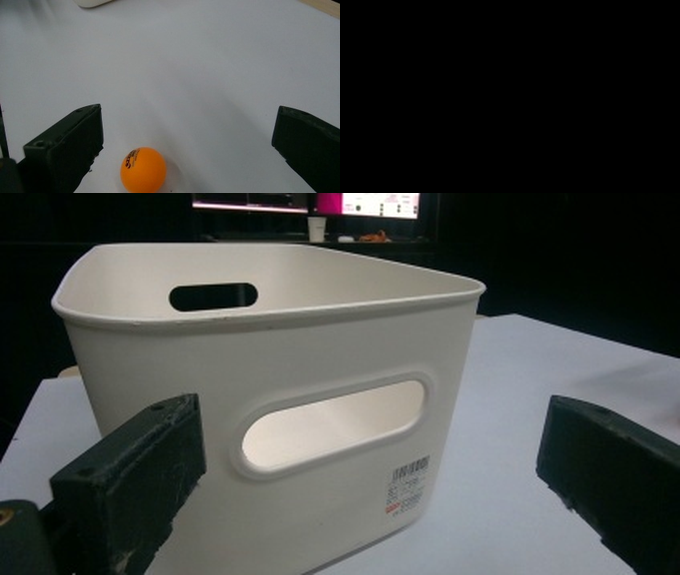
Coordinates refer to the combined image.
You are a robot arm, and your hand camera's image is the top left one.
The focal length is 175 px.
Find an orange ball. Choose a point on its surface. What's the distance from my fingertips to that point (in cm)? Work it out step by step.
Where the fingertips would meet: pixel (183, 106), depth ≈ 11.2 cm
Orange ball: pixel (142, 169), depth ≈ 14.1 cm
Forward = object depth - fingertip depth = 14.1 - 11.2 = 2.9 cm
Right of the fingertips ≈ -3.0 cm
Down from the fingertips ≈ 5.2 cm
Total distance = √(forward² + right² + down²) = √(2.9² + (-3.0)² + 5.2²) = 6.7 cm
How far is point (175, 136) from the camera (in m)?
0.192
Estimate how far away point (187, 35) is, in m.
0.283
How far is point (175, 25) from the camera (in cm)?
29.9
